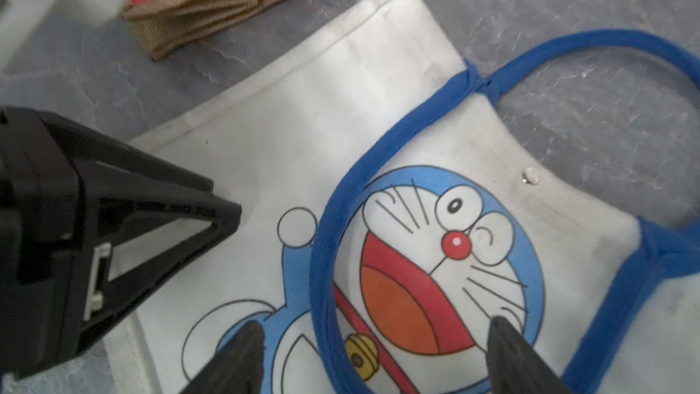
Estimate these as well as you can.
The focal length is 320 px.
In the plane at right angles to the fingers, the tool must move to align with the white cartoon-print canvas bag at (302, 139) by 4.7 centimeters to the left and 0.5 centimeters up.
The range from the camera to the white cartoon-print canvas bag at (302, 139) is 21.2 centimeters.
